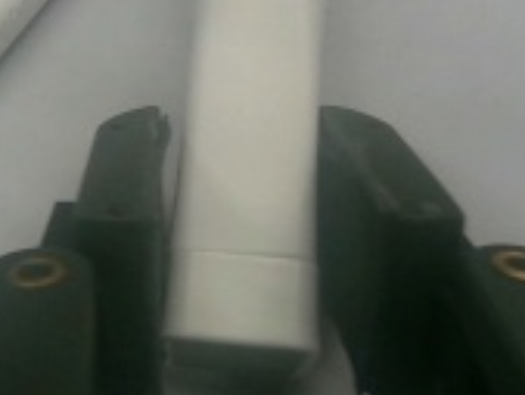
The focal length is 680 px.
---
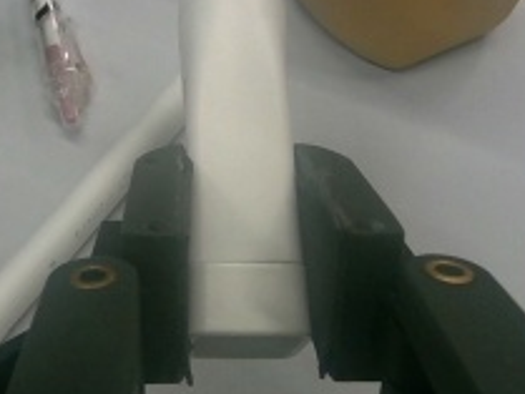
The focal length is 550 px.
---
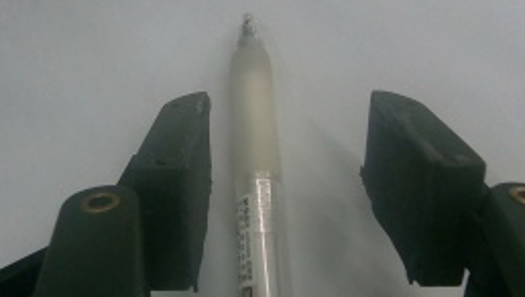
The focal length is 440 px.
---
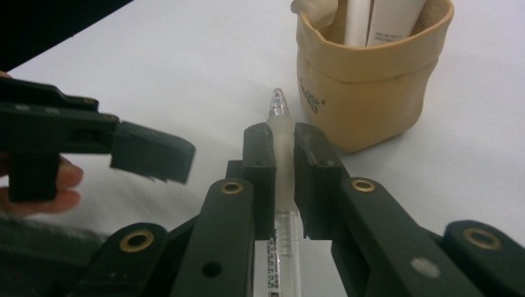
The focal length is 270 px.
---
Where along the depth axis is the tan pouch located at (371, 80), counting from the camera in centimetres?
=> 12.4 cm
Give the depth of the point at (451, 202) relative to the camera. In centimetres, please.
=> 14.2 cm
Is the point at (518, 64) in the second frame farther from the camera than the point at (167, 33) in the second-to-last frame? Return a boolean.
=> true
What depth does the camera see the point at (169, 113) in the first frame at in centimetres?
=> 11.7 cm
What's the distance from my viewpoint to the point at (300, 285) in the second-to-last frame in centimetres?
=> 10.3 cm
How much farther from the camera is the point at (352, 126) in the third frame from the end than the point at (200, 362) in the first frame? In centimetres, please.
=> 9.0 cm
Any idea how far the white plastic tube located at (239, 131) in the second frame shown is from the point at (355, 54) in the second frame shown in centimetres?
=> 11.8 cm
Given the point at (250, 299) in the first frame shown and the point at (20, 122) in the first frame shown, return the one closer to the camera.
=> the point at (250, 299) in the first frame shown
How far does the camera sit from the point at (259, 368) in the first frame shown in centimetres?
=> 9.0 cm
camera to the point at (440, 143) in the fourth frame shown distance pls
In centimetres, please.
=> 16.5 cm
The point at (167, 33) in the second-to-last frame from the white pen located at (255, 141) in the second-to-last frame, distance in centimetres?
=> 5.2 cm
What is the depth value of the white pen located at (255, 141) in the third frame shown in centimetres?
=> 11.0 cm
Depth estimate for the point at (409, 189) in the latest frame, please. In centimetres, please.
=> 15.1 cm
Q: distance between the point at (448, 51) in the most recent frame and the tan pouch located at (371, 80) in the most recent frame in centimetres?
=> 14.1 cm
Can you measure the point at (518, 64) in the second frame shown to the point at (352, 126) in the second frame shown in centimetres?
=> 6.5 cm
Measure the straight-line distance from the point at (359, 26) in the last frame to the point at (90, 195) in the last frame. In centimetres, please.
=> 21.1 cm
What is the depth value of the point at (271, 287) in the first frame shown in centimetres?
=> 8.4 cm
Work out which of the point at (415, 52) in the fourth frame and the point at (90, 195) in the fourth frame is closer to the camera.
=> the point at (415, 52) in the fourth frame
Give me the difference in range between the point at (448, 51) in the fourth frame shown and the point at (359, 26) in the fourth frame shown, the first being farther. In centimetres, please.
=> 6.4 cm
